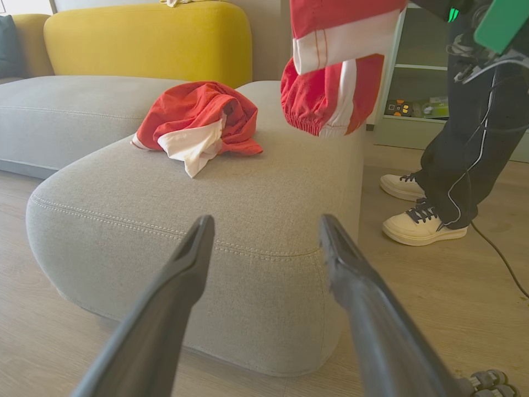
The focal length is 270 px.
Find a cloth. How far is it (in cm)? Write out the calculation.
Position in the image: (199, 124)
Opposite edges: (156, 102), (251, 155)
Apparent span = sqrt((251 - 156)**2 + (155 - 102)**2) = 109 px
Real span ~ 19.5 cm
Depth = focal length * real span / apparent span = 270 * 19.5 / 109 = 48.3 cm
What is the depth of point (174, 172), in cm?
44.4
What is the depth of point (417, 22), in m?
1.266
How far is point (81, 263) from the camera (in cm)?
42.9
